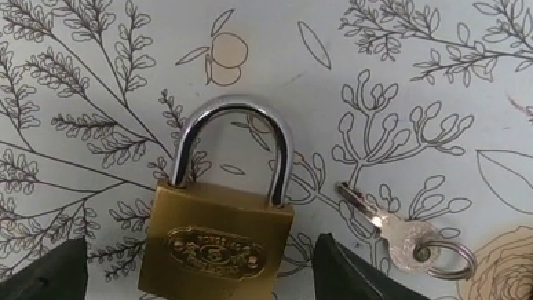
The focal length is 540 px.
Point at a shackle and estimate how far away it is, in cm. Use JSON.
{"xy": [222, 106], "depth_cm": 14.1}
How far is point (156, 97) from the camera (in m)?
0.143
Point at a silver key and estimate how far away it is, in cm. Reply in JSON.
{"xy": [400, 231], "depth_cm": 14.8}
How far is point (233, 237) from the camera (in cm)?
14.1
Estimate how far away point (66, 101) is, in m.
0.145
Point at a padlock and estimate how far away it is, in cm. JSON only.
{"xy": [215, 237], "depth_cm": 14.1}
